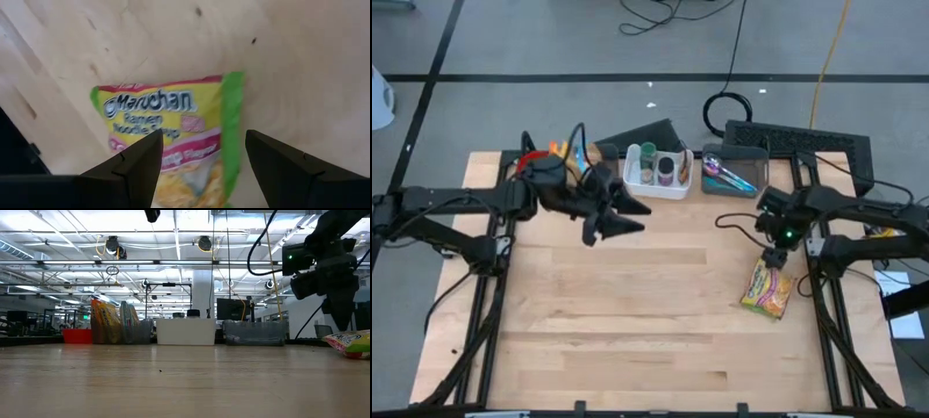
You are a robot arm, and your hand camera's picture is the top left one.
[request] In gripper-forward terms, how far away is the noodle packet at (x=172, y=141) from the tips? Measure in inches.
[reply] About 0.9 inches, forward only.
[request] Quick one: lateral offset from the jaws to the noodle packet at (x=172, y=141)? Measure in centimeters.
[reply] About 2.0 centimeters to the left, I think.
